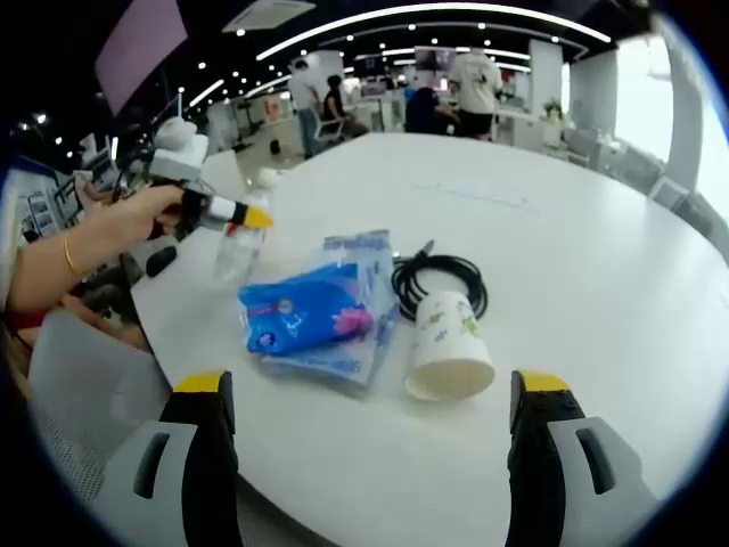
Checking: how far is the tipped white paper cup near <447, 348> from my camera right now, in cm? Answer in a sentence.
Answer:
The tipped white paper cup near <447, 348> appears at a camera distance of 15 centimeters.
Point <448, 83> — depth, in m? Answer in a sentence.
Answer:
The distance between the lens and point <448, 83> is 2.34 meters.
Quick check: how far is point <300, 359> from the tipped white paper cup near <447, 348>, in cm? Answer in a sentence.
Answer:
The real-world distance between point <300, 359> and the tipped white paper cup near <447, 348> is approximately 13 centimeters.
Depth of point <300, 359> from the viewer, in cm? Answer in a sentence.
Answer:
Relative to the camera, point <300, 359> sits at a depth of 21 centimeters.
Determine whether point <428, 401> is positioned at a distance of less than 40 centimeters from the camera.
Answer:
yes
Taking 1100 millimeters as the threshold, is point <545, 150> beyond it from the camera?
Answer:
yes
